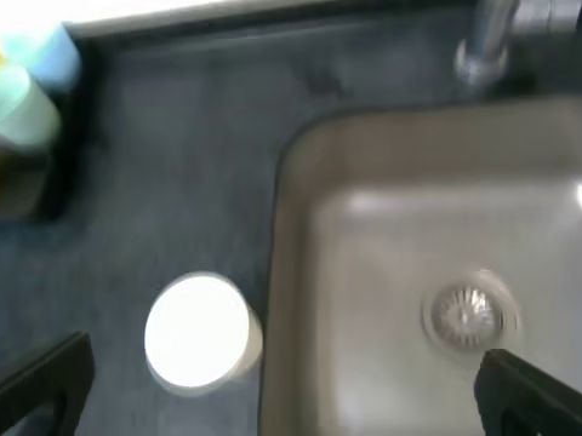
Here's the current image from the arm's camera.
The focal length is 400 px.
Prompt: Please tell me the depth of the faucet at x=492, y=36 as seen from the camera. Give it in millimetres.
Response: The depth is 399 mm.

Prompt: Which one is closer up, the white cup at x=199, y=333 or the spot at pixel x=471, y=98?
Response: That's the white cup at x=199, y=333.

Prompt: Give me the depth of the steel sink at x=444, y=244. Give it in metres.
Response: Close to 0.477 m.

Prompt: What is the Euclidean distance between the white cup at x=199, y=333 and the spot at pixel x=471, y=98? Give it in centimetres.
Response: roughly 34.6 cm

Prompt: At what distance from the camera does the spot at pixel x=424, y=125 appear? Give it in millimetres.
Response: 421 mm from the camera.

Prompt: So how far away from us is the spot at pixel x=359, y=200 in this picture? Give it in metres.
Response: Estimated at 0.500 m.

